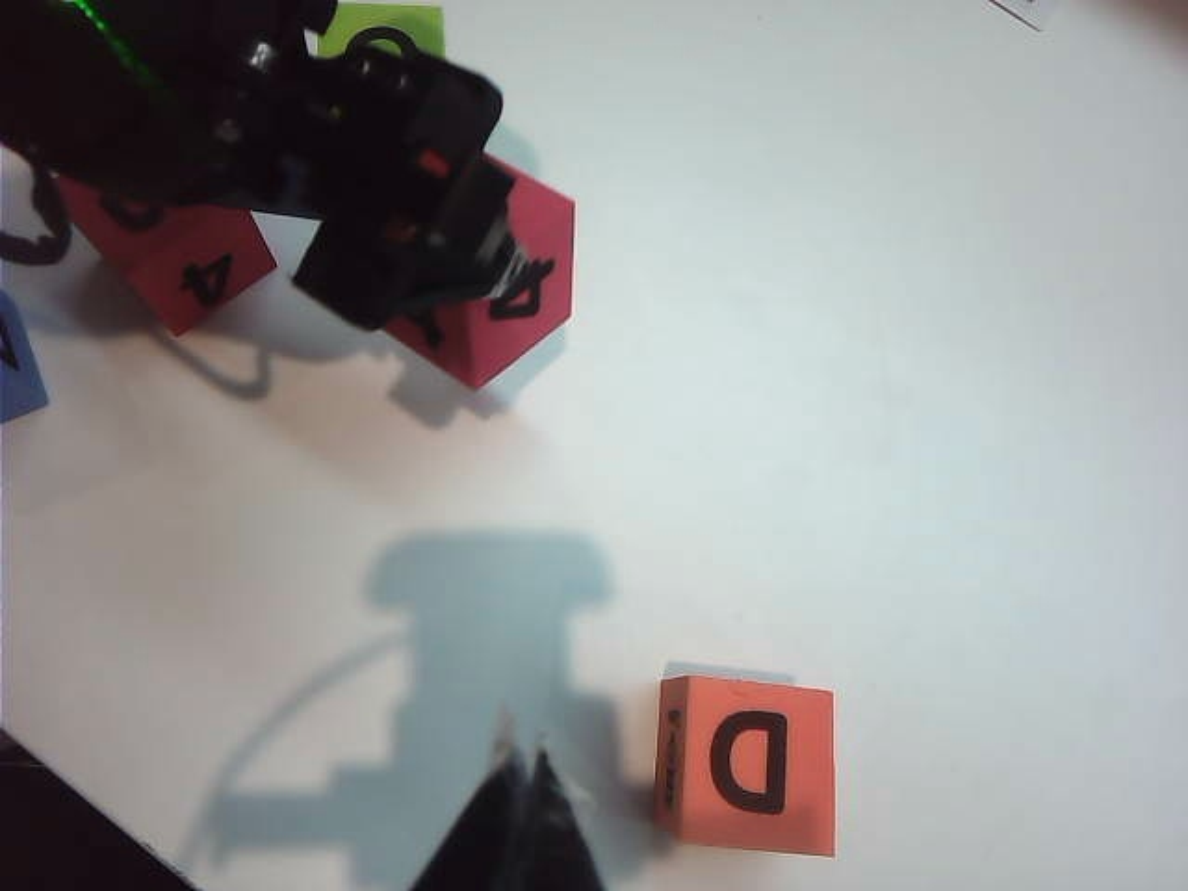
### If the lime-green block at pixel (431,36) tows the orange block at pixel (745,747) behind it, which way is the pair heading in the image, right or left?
Left

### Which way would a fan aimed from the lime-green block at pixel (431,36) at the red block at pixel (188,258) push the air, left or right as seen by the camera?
Left

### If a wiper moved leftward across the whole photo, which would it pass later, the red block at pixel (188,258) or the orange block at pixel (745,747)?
The red block

